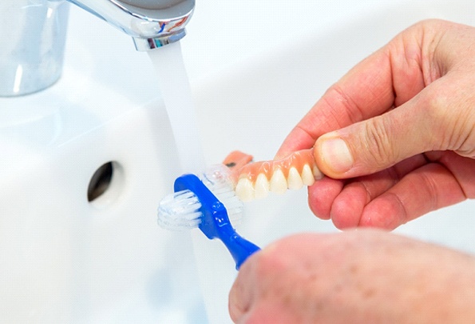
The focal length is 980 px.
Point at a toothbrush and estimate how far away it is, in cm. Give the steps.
Location: (205, 213)
Edge pixels: (174, 187), (255, 251)
Size in pixels = √((255 − 174)² + (251 − 187)²) = 103 px
True size ≈ 4.5 cm
Distance from the camera = focal length × true size ÷ size in pixels = 980 × 4.5 ÷ 103 = 42.8 cm
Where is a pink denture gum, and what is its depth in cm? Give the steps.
Location: (271, 174)
Edge pixels: (231, 177), (318, 170)
Size in pixels = √((318 − 231)² + (177 − 170)²) = 87 px
True size ≈ 4.0 cm
Distance from the camera = focal length × true size ÷ size in pixels = 980 × 4.0 ÷ 87 = 45.1 cm
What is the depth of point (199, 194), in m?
0.431
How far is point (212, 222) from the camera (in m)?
0.424
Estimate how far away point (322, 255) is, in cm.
31.2
